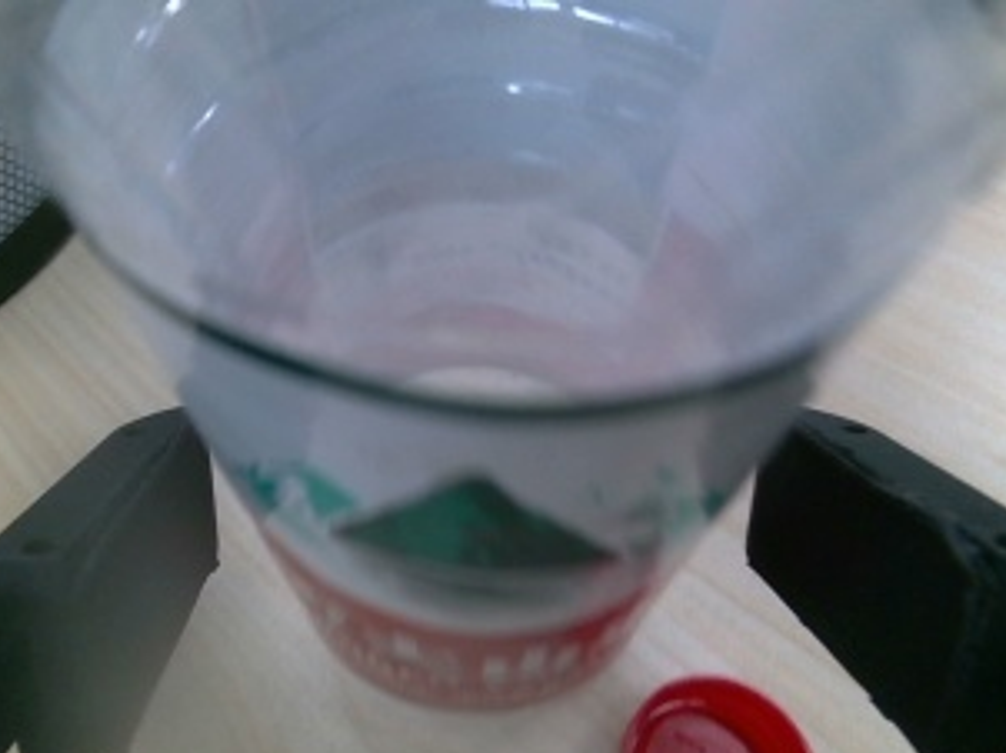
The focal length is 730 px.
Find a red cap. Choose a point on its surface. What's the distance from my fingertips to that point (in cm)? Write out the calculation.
Where the fingertips would meet: at (475, 441), depth: about 11.2 cm
Red cap: at (711, 744), depth: about 13.2 cm
Forward = object depth - fingertip depth = 13.2 - 11.2 = 2.0 cm
Right of the fingertips: about 4.5 cm
Down from the fingertips: about 5.7 cm
Distance = sqrt(forward^2 + right^2 + down^2) = sqrt(2.0^2 + 4.5^2 + 5.7^2) = 7.5 cm
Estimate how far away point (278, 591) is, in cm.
15.8
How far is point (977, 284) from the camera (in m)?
0.199
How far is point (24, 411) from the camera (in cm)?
18.8
